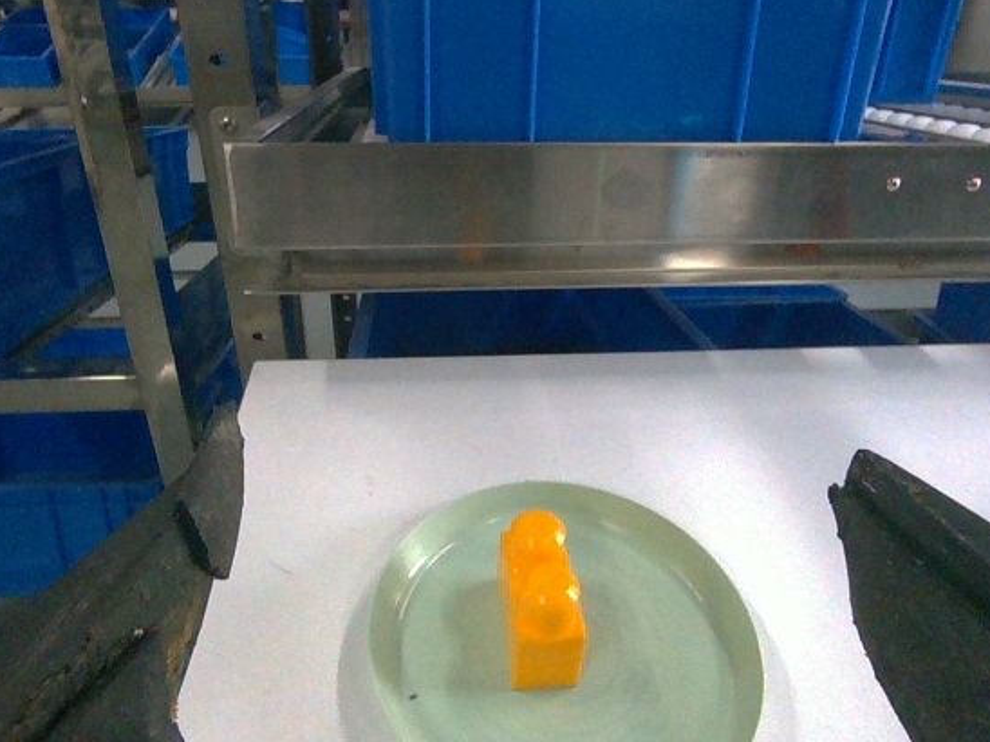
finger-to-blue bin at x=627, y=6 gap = 40.8 cm
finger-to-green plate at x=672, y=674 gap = 29.2 cm
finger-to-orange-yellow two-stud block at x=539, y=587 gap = 24.1 cm
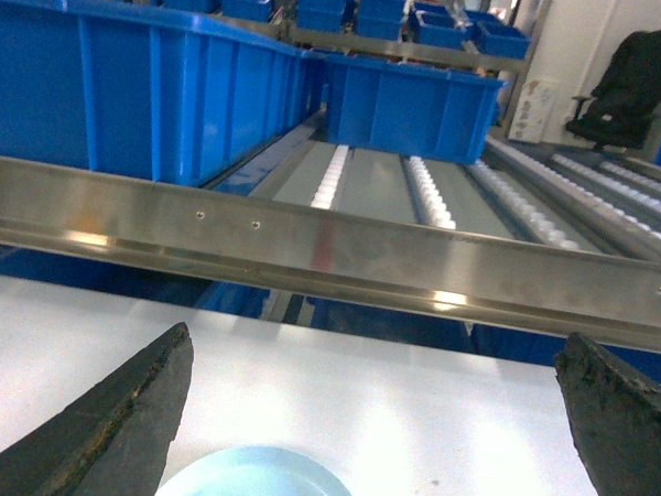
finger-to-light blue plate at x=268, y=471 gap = 33.3 cm
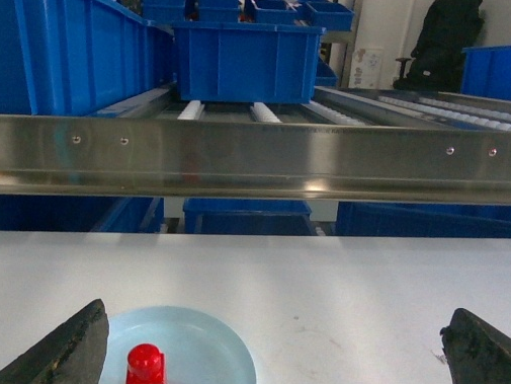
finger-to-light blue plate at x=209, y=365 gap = 31.8 cm
